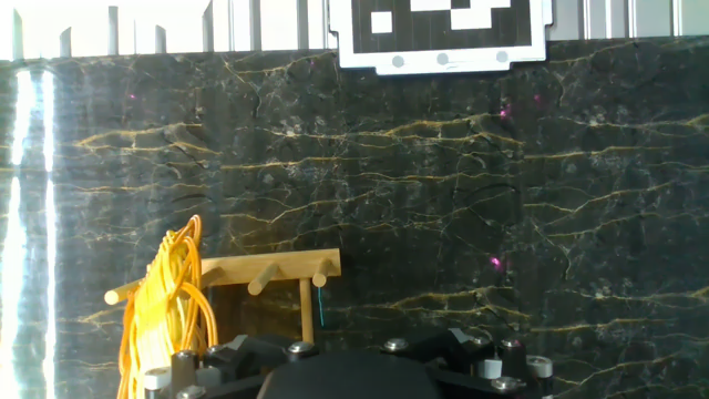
(1) Find the depth of the point at <634, 147>.
Solution: 425 millimetres
(2) How far is the point at <59, 377> from where the picture was taken?
Solution: 417 millimetres
(3) Can you tell how far the point at <553, 218> is from the camera?
Solution: 424 millimetres
(4) Give me the range from the camera to the point at <490, 190>.
Solution: 423 millimetres
